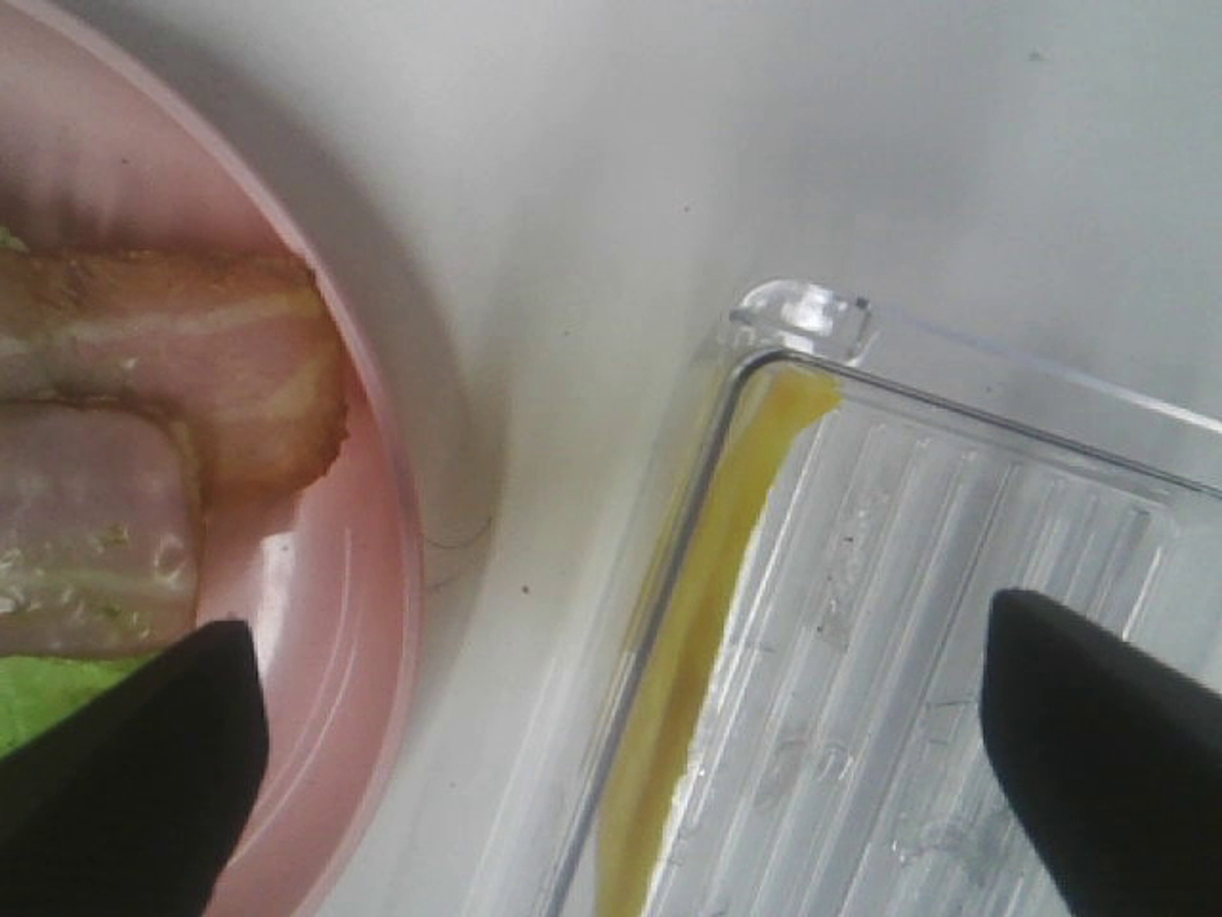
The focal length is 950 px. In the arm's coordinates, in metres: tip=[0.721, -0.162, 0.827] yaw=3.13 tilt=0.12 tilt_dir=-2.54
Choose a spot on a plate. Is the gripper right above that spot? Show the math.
Plate: pixel (107, 161)
Spot straight below the gripper: (565, 457)
Gap right in the image: about -0.081 m
Gap up in the image: about 0.058 m
Image right, in the arm's axes = (cos(yaw), sin(yaw)) = (cos(3.13), sin(3.13)) = (-1.000, 0.012)
Image up, in the arm's axes = (-sin(yaw), cos(yaw)) = (-0.012, -1.000)
Move = gap right * image right + gap up * image up = -0.081 * (-1.000, 0.012) + 0.058 * (-0.012, -1.000) = (0.080, -0.059) m
Target = tip + move = (0.721, -0.162) + (0.080, -0.059) = (0.801, -0.221) m
Distance to move = sqrt(0.080^2 + (-0.059)^2) = 0.099 m
Lined up (within 0.02 m)? 0.099 >= 0.02, so no
